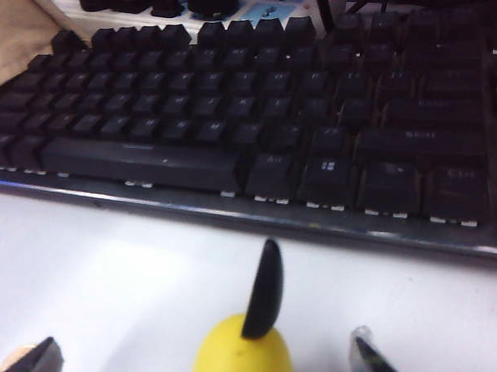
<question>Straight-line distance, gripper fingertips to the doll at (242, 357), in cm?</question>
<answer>1.1cm</answer>
